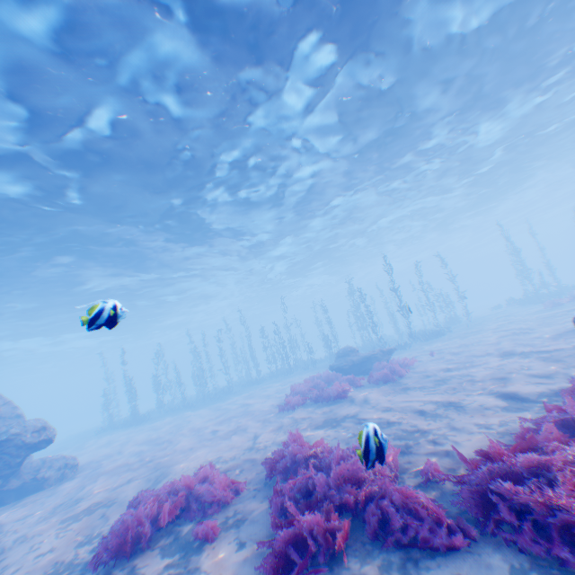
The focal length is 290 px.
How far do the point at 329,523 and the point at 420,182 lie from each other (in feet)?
86.0

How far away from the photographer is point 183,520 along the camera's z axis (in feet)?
19.4

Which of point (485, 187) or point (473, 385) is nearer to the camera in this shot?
point (473, 385)

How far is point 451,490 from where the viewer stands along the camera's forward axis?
4.34 metres

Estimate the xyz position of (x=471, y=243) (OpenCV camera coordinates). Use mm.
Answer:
(40660, -9643, 63625)

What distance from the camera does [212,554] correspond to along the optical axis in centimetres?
454

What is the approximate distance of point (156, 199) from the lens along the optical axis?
16.3m

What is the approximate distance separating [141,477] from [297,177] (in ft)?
55.5

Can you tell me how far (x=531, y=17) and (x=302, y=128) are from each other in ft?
33.5

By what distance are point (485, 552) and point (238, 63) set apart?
44.5 ft

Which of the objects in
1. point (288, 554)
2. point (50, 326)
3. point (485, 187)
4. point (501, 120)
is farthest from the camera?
point (50, 326)

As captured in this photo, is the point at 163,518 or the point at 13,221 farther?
the point at 13,221

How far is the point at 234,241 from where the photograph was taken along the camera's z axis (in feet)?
82.0

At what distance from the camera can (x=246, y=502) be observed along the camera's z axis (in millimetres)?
5863

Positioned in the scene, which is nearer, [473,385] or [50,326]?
[473,385]

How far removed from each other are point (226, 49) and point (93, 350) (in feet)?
202

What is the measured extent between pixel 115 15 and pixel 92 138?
4840mm

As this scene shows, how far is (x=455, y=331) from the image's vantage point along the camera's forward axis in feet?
78.2

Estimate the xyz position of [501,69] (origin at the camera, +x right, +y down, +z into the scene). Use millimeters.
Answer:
(10685, -10864, 14336)

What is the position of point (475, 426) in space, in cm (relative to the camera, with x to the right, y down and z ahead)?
(405, 298, 618)

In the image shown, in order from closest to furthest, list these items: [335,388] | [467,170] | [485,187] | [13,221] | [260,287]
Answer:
[335,388] < [13,221] < [467,170] < [485,187] < [260,287]

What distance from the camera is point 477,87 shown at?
1509 centimetres

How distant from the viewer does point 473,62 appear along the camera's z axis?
13359 mm
